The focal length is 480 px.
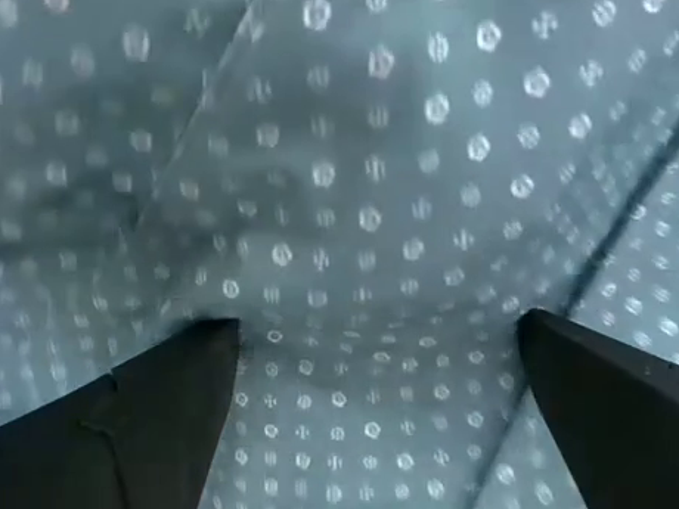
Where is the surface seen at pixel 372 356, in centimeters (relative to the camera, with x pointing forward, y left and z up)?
(11.0, -0.8, -2.3)

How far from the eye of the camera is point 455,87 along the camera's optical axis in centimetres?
8.4

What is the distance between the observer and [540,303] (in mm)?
109

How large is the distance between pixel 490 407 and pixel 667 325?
0.152 ft

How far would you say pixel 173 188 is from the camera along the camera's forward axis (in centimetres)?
8.9

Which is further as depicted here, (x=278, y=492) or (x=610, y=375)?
(x=278, y=492)

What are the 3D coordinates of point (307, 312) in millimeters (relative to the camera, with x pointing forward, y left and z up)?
(99, 6, -12)

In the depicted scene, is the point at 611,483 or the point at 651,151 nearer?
the point at 611,483

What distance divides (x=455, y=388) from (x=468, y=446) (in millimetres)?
14

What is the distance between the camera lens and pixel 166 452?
2.86 inches

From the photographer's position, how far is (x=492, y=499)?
111 millimetres

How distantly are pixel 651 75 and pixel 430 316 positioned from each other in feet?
0.219

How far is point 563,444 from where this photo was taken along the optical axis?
9.0cm

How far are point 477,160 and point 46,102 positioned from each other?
76 millimetres

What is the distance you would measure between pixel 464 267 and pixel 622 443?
0.040 metres

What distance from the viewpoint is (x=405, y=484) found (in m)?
0.114

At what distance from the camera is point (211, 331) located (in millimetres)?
93

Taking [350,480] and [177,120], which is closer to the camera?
[177,120]

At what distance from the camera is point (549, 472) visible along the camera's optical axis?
0.358 feet

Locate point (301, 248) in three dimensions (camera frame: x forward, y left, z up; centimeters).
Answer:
(9.4, 0.7, 0.1)

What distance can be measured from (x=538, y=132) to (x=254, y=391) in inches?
3.27
